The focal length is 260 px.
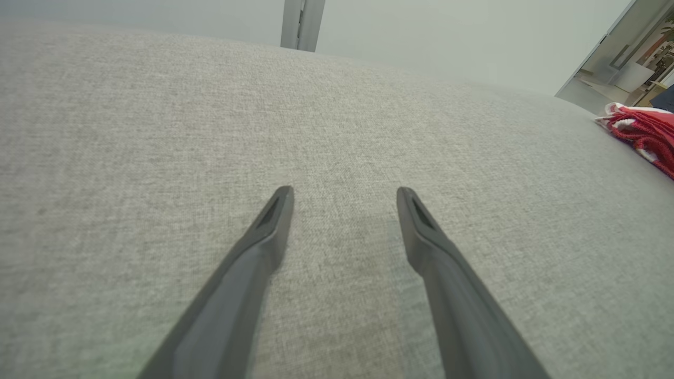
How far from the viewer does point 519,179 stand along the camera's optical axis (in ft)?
0.532

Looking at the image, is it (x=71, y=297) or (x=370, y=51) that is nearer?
(x=71, y=297)

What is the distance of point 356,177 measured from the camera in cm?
12.4

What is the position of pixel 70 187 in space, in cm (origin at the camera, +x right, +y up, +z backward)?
(-9.4, -0.2, -8.5)

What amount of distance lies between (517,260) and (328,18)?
55.6 centimetres

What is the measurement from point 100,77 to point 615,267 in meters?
0.297

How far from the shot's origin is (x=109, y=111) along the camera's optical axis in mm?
115

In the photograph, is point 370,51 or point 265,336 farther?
point 370,51

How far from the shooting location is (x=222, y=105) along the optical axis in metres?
0.138

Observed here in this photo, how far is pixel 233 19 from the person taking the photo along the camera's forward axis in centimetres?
46.0

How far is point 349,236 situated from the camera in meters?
0.101

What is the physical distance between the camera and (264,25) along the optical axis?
0.485 metres

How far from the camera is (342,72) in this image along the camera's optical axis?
215 mm

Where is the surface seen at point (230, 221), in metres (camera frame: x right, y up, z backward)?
(-0.039, -0.014, -0.092)

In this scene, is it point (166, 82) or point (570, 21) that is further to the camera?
point (570, 21)

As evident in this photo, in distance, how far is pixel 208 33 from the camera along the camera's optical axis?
46.1 cm

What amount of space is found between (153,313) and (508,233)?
147mm

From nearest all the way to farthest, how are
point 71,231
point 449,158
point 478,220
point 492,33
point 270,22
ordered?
1. point 71,231
2. point 478,220
3. point 449,158
4. point 270,22
5. point 492,33

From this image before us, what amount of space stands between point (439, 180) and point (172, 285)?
12.6 cm

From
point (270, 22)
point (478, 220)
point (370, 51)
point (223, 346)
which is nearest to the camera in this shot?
point (223, 346)

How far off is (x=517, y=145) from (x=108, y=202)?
250 mm

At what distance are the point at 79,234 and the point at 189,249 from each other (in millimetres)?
34

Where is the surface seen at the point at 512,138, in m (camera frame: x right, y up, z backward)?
(0.143, 0.036, -0.205)
